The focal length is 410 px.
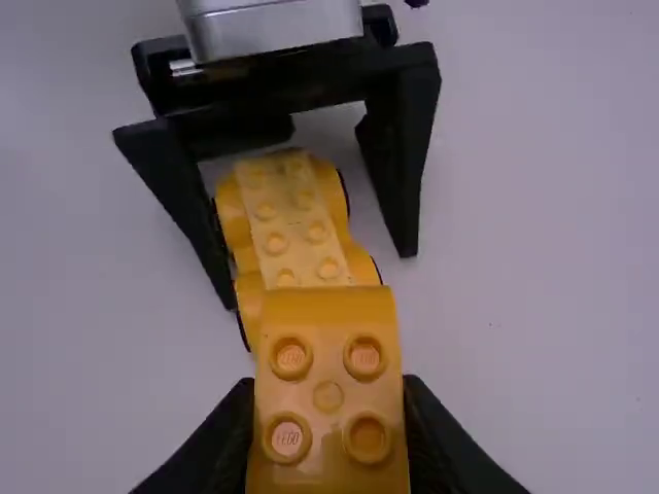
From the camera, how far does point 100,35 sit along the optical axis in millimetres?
266

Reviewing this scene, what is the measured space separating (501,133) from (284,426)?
217mm

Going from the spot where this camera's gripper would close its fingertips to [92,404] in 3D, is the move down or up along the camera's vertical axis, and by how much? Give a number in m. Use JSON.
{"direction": "down", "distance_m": 0.028}

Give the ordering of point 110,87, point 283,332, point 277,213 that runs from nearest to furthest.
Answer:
1. point 283,332
2. point 277,213
3. point 110,87

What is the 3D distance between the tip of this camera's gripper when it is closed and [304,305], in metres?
0.02

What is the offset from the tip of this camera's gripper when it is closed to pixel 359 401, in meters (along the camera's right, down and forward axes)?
(0.006, -0.002, -0.008)

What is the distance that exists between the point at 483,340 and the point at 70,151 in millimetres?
237

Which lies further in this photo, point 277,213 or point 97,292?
point 97,292

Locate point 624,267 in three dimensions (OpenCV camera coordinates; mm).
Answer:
(147, 8, 200)

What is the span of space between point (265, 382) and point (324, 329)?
0.02 meters

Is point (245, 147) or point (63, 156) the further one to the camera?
point (63, 156)

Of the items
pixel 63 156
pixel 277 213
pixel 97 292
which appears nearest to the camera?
pixel 277 213

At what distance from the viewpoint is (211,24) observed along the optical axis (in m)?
0.10

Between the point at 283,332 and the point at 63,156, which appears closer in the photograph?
the point at 283,332

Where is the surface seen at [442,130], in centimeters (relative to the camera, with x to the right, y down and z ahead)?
(6.6, -7.2, 23.7)

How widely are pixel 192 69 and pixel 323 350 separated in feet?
0.38

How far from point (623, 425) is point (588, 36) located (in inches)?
10.22

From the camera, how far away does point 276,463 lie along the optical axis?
81 millimetres

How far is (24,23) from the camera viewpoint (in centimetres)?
26.9

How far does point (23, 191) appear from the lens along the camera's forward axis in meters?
0.21

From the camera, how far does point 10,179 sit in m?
0.21

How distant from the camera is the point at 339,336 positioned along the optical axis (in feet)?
0.31

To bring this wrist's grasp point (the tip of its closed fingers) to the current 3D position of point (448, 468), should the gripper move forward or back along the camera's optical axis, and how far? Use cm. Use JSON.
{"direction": "back", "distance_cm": 3.7}

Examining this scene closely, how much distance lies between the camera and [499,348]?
180 millimetres

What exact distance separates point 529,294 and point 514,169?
7.5cm

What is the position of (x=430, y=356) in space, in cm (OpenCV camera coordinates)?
(4.4, 4.6, 17.7)

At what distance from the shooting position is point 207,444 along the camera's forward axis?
0.06 meters
